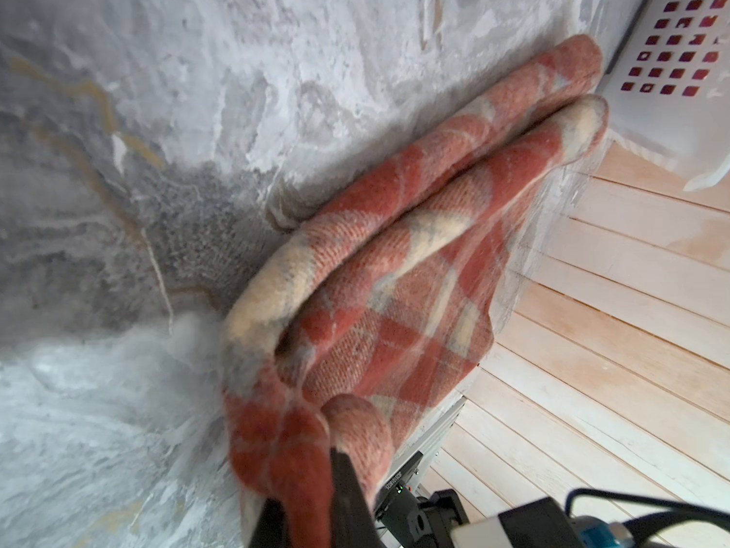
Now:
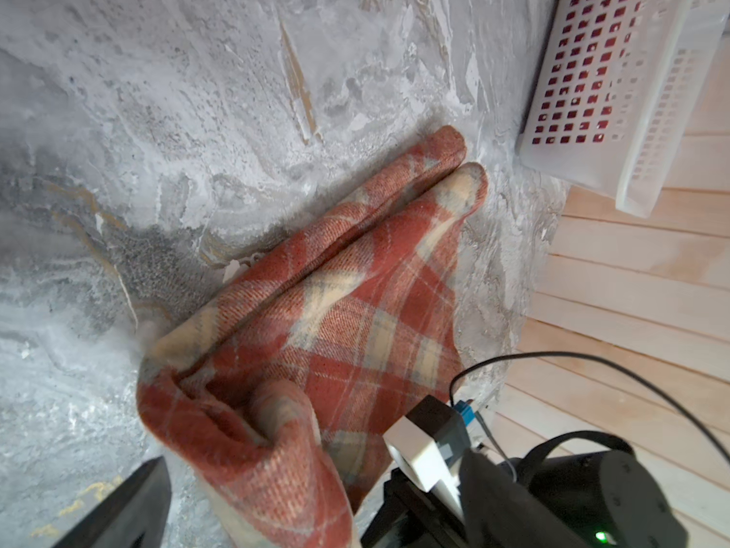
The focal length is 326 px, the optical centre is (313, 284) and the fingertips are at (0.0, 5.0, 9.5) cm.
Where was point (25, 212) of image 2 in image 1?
out of view
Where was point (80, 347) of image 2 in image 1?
[86, 358]
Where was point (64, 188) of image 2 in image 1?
[51, 74]
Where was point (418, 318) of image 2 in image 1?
[471, 280]
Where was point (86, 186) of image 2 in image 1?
[97, 75]
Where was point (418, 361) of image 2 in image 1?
[457, 327]
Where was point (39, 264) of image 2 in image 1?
[8, 227]
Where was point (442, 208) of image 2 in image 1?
[563, 148]
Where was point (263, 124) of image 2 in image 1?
[382, 1]
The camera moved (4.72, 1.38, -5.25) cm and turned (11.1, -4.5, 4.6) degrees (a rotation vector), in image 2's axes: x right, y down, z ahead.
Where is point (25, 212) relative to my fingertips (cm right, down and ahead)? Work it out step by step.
Same point in image 1: out of view, so can't triangulate
Estimated depth ≈ 11.2 cm
Right of the camera ≈ -9.9 cm
Down from the camera ≈ -2.3 cm
Offset = (right, down, depth) − fingertips = (-9.9, -2.3, 11.2) − (0.0, 5.0, 9.5) = (-9.9, -7.3, 1.7) cm
Would the fingertips close on that exact spot? no
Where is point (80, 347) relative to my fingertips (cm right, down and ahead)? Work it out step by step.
Same point in image 1: (86, 358)
Lens distortion: small
With the camera's turn undone = (86, 358) rotated by (-11.1, 4.5, -4.6) degrees = (117, 440)
Disparity in y = 440 − 347 = 93 px
Pixels from centre = 440 − 284 = 156 px
Depth = (focal length × move down − pixels from centre × move ahead) ÷ disparity = (326 × 1.38 − 156 × (-5.25)) ÷ 93 = (449.88 − (-819)) ÷ 93 = 1268.88 ÷ 93 = 13.6 cm
Right of the camera = (x − centre x) × depth ÷ focal length = (80 − 313) × 13.6 ÷ 326 = -9.7 cm
Down from the camera = (y − centre y) × depth ÷ focal length = (347 − 284) × 13.6 ÷ 326 = 2.6 cm
Offset = (right, down, depth) − fingertips = (-9.7, 2.6, 13.6) − (0.0, 5.0, 9.5) = (-9.7, -2.4, 4.1) cm
Would the fingertips close on that exact spot? no
